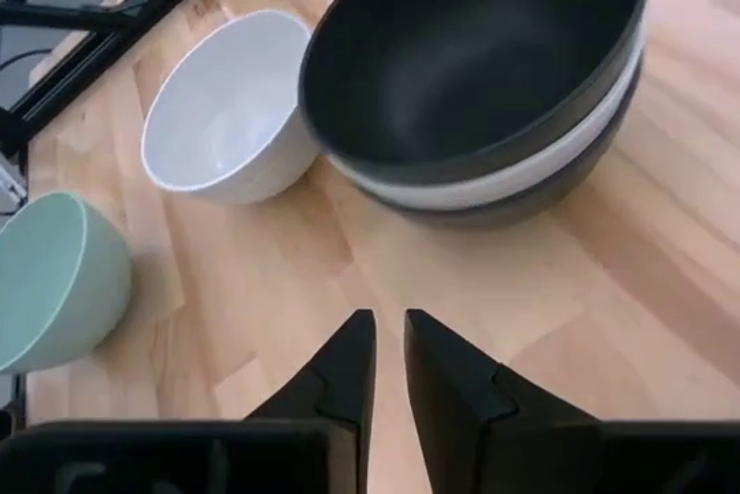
Does pointing the jaws straight at the dark bowl near (448,83) require an upward or a downward shift in the gripper camera image?
=> up
Across and up/down, how far is the white bowl near (229,150) from where the TCP is pointing? In centimetres, please.
=> 11.3cm left, 0.5cm up
The pale mint green bowl near (44,303) - right of the hand or not? Answer yes or no.
=> no
How far forward, along the gripper's axis, is the dark bowl near (448,83) from the tips of the jaws? In centimetres, please.
=> 17.7cm
How far in front of the tool tip does the white bowl near (229,150) sit along the gripper's pointing direction, ignoring sideways offset? In centimetres, please.
=> 27.5cm
what's the forward distance to the pale mint green bowl near (44,303) from the fingertips along the gripper's pointing direction
In centimetres, please.
=> 25.6cm
